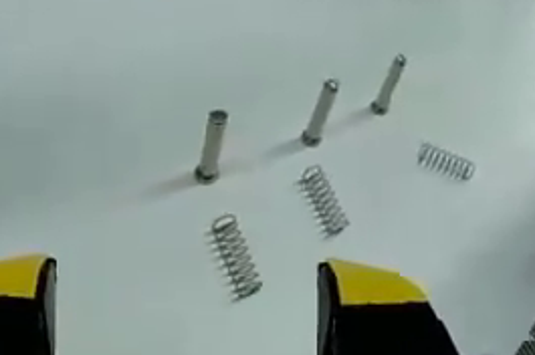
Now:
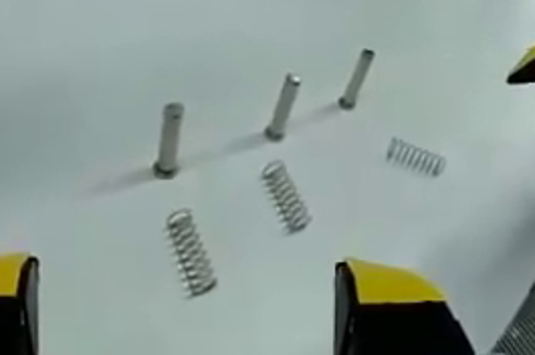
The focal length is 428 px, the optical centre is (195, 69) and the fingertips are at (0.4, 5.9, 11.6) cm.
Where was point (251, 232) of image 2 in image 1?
[292, 236]
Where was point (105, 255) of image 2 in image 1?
[148, 261]
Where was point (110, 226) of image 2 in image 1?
[151, 233]
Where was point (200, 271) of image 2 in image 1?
[245, 275]
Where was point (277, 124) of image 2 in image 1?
[314, 129]
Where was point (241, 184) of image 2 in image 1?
[280, 189]
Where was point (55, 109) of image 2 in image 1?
[90, 115]
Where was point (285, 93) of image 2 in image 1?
[323, 99]
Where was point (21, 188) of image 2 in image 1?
[56, 195]
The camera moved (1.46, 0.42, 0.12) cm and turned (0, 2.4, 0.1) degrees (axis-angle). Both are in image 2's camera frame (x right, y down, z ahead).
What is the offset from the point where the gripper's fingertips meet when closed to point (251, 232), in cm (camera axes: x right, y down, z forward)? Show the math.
In image 1: (292, 236)
Lens distortion: too large to triangulate
Depth by eye ≈ 25.8 cm
Right of the camera ≈ 3.6 cm
Down from the camera ≈ 10.4 cm
Offset = (right, down, depth) - fingertips = (3.6, 10.4, 25.8) - (0.4, 5.9, 11.6) = (3.2, 4.5, 14.2) cm
If I closed now, would that point be between the fingertips? no
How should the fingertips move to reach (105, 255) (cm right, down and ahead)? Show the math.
In image 1: (148, 261)
Lens distortion: too large to triangulate
Depth by eye ≈ 23.2 cm
Right of the camera ≈ -5.3 cm
Down from the camera ≈ 10.9 cm
Offset = (right, down, depth) - fingertips = (-5.3, 10.9, 23.2) - (0.4, 5.9, 11.6) = (-5.7, 5.0, 11.6) cm
If I closed now, would that point be between the fingertips? no
